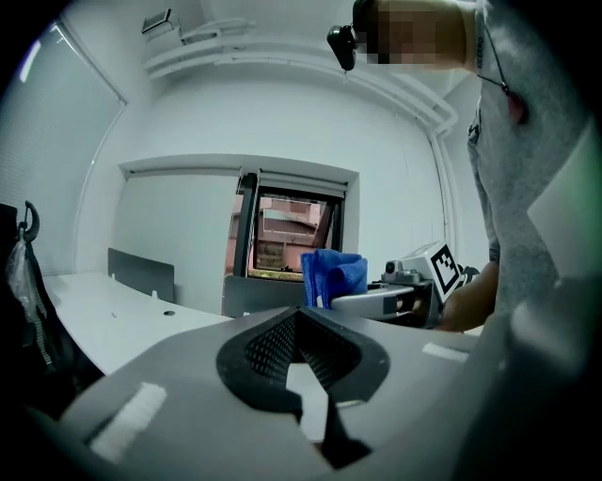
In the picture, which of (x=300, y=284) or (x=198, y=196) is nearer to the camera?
(x=300, y=284)

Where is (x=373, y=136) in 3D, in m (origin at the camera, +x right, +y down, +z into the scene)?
(0.655, -0.886, 0.995)

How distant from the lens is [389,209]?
940 mm

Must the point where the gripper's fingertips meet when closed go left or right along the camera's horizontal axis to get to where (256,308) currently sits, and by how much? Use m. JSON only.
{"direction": "left", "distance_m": 0.235}

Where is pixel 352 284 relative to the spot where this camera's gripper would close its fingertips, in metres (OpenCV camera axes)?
(0.048, -0.005, 0.030)

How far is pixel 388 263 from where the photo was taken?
207 millimetres

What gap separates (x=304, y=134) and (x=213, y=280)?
120.4 cm

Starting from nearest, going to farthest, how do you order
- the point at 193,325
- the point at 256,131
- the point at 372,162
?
the point at 193,325 < the point at 256,131 < the point at 372,162

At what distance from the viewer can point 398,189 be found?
977mm

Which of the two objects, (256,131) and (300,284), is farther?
(256,131)

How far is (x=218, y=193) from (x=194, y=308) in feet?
2.807

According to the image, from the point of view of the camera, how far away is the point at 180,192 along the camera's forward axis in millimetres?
875

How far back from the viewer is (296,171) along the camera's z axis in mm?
986

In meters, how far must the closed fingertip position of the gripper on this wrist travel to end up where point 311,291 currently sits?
0.037

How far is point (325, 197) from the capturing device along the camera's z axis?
1.159 metres

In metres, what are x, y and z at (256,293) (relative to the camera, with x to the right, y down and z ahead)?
(-0.224, 0.295, 0.705)

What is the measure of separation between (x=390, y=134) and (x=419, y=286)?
62.10 inches

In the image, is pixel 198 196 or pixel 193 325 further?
pixel 198 196

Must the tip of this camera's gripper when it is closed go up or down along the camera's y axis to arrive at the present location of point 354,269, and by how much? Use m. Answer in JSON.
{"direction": "up", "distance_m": 0.020}

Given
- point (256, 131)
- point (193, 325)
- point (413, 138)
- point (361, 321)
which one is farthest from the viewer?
point (413, 138)

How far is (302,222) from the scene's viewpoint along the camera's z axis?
1395 millimetres

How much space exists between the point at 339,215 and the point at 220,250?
0.945m

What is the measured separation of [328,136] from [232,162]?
73.1 cm

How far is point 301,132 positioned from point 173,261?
4.320ft

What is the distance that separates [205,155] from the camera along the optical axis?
2.601 feet

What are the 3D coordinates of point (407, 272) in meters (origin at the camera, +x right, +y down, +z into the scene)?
(0.149, 0.048, 0.163)

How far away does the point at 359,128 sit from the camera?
38.56 inches
